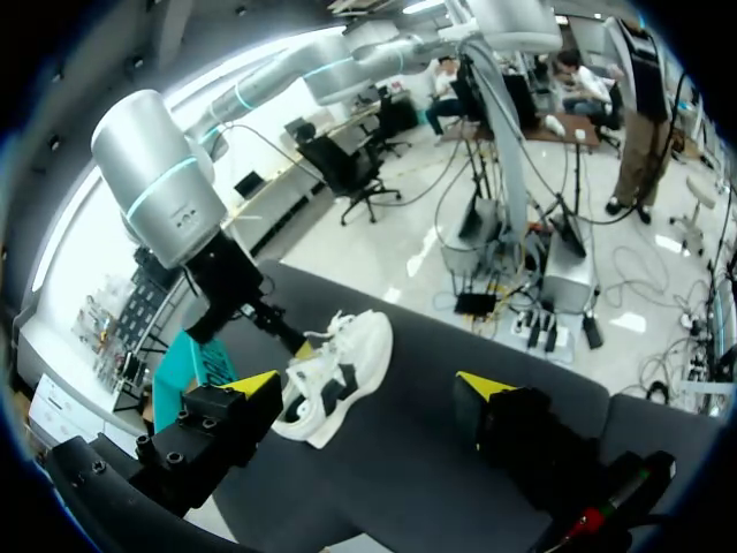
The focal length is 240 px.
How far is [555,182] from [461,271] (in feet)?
5.044

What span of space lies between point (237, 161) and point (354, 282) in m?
2.350

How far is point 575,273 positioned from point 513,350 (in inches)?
28.30

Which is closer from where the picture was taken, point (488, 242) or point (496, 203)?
point (488, 242)

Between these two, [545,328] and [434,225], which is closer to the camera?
[545,328]

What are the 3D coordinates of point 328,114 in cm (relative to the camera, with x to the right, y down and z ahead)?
(-66.1, -273.7, 323.7)

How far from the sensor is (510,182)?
77.4cm

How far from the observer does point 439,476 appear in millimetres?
259

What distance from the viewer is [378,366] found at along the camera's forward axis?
0.401m

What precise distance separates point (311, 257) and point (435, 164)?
1.765 m

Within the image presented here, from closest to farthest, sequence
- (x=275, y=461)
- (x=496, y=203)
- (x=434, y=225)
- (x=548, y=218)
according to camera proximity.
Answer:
(x=275, y=461), (x=548, y=218), (x=496, y=203), (x=434, y=225)

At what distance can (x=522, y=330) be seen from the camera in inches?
35.19

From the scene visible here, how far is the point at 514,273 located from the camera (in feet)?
3.497

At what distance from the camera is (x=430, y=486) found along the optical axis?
0.253 meters

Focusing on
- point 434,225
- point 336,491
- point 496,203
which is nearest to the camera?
point 336,491

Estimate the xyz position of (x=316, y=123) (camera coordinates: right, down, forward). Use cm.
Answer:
(-82.9, -247.3, 313.9)

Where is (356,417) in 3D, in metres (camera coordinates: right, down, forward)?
(-0.023, 0.237, 0.382)

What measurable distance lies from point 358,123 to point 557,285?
3.684 meters

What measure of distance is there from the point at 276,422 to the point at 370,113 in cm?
387.4

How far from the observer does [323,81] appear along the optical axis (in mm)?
366

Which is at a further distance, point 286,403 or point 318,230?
point 318,230

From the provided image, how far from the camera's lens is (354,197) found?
2450 millimetres

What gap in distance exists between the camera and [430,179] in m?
2.339
